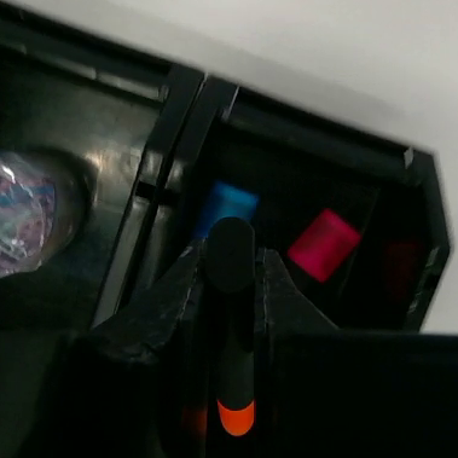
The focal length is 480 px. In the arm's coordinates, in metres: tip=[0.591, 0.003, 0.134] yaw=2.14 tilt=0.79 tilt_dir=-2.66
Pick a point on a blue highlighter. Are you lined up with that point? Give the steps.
Blue highlighter: pixel (227, 201)
Where the gripper would land if it went straight down: (236, 255)
Error right in the image ~ 0.000 m
Error up in the image ~ 0.009 m
Image right, in the arm's axes = (cos(yaw), sin(yaw)) = (cos(2.14), sin(2.14)) = (-0.539, 0.842)
Image up, in the arm's axes = (-sin(yaw), cos(yaw)) = (-0.842, -0.539)
Move = error right * image right + error up * image up = 0.000 * (-0.539, 0.842) + 0.009 * (-0.842, -0.539) = (-0.008, -0.005) m
New position = tip + move = (0.591, 0.003) + (-0.008, -0.005) = (0.583, -0.002) m
Distance to move = sqrt((-0.008)**2 + (-0.005)**2) = 0.009 m
Lined up (within 0.02 m)? 0.009 < 0.02, so yes
